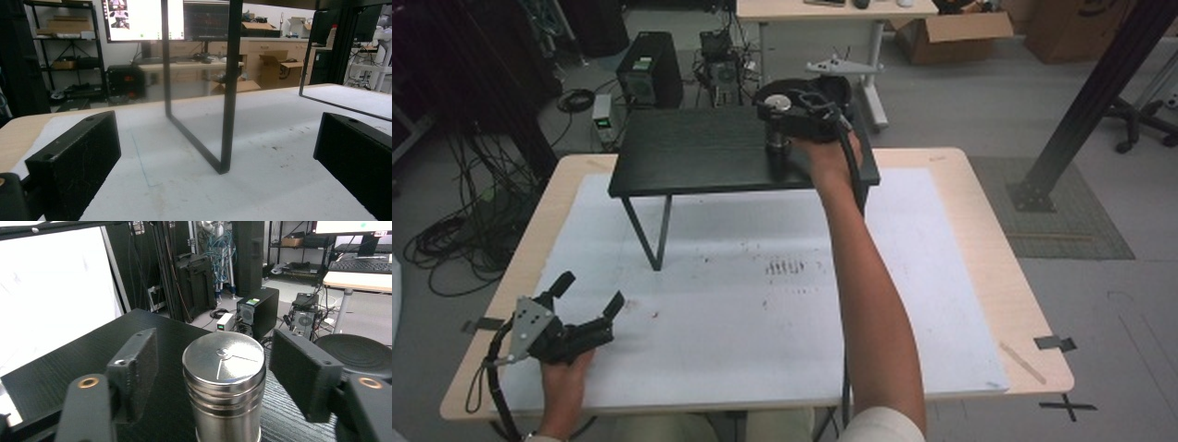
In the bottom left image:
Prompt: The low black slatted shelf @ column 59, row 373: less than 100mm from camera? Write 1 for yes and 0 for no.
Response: 0

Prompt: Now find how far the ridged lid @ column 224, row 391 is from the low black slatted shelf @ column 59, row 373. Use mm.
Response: My estimate is 220mm.

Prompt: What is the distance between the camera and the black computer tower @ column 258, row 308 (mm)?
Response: Looks like 1545mm.

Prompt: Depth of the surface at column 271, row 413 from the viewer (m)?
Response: Its depth is about 0.158m.

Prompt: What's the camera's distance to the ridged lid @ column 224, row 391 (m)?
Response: Maybe 0.086m.

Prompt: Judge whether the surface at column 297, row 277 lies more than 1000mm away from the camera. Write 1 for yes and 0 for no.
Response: 1

